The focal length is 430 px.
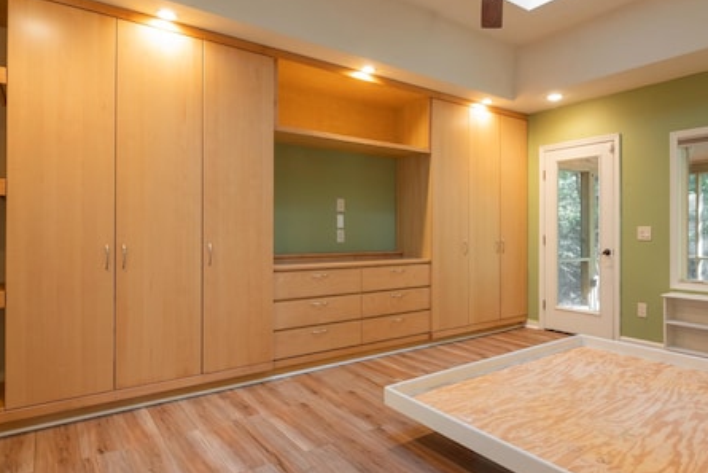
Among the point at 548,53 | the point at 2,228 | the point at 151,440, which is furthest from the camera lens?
the point at 548,53

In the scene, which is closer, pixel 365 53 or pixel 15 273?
pixel 15 273

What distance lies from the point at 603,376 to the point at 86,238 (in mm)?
3240

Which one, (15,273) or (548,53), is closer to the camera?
(15,273)

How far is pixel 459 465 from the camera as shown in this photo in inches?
79.4

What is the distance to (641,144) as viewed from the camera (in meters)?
3.78

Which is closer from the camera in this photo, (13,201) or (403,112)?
(13,201)

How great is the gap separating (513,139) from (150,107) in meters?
3.63

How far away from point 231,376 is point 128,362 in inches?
25.5

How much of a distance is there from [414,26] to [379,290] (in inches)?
91.5

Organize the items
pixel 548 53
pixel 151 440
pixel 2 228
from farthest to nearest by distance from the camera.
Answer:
1. pixel 548 53
2. pixel 2 228
3. pixel 151 440

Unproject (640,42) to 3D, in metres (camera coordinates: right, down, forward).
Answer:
(2.36, -1.60, 3.19)

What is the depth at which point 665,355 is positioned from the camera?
268 cm

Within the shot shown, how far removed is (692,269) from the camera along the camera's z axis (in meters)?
3.52

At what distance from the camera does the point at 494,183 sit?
457 cm

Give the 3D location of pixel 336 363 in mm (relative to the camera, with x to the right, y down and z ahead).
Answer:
(-120, 1075, 3695)

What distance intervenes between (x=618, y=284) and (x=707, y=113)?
68.4 inches

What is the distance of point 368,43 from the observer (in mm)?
3387

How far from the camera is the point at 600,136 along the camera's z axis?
410 cm

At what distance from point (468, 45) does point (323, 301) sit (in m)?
2.72

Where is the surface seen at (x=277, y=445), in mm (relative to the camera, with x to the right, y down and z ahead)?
(-379, 1090, 2339)

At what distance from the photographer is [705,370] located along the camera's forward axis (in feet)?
8.05

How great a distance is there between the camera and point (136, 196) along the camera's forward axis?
289 centimetres
